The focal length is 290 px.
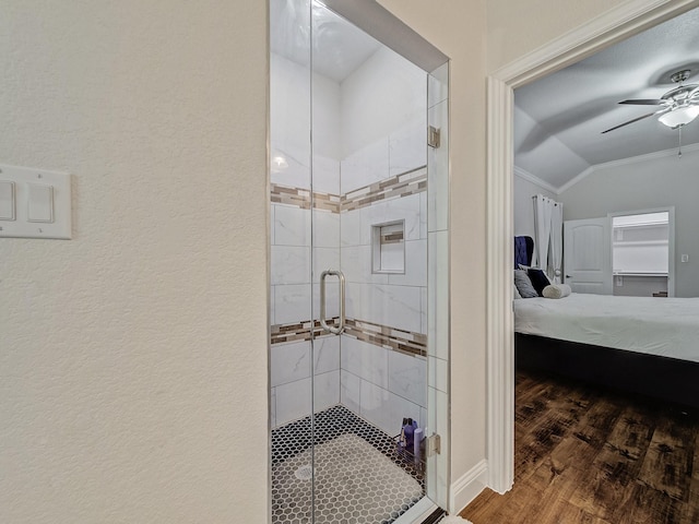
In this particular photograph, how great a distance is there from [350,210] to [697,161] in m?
5.78

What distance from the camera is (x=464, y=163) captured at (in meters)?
1.44

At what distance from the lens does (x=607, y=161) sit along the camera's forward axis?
516 cm

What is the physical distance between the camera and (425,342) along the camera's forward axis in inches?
68.5

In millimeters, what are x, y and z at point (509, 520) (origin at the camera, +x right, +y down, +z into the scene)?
(737, 1189, 1356)

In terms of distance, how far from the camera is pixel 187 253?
2.33ft

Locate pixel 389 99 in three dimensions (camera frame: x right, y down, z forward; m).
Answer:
(0.28, -1.12, 2.04)

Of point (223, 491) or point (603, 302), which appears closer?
point (223, 491)

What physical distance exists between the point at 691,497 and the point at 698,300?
2.84 meters

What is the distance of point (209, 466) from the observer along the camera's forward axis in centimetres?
74

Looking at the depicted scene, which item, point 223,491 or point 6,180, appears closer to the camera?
point 6,180

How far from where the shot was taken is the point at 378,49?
2078 millimetres

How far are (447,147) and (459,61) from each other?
422mm

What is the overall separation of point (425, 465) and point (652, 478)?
50.7 inches

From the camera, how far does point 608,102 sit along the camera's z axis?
3.26 m

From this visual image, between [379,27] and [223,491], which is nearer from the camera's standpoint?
[223,491]

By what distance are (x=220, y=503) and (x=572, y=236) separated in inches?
269

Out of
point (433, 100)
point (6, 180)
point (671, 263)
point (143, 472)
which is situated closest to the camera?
point (6, 180)

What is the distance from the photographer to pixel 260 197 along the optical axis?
2.69 feet

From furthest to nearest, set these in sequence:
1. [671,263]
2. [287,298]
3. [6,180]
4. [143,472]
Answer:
[671,263], [287,298], [143,472], [6,180]

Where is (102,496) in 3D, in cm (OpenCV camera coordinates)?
(-52, 49, 62)

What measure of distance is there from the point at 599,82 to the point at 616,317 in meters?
2.26

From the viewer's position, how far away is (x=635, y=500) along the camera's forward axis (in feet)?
4.83
